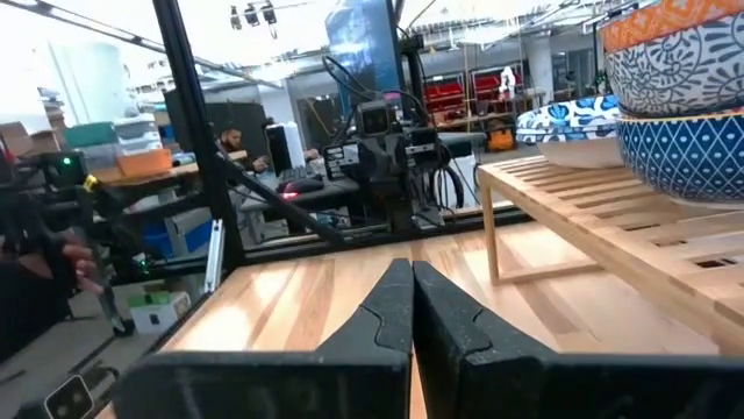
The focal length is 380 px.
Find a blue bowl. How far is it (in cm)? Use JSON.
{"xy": [682, 151], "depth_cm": 20.7}
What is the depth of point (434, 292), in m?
0.08
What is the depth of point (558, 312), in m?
0.45
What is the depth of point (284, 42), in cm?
451.2
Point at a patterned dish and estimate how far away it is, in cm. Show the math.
Position in the image: (675, 75)
Edges: (672, 34), (696, 113)
Apparent size = sqrt((696 - 672)^2 + (113 - 34)^2) = 83 px
Real size: about 4.4 cm
Distance = focal length * real size / apparent size = 380 * 4.4 / 83 = 20.1 cm
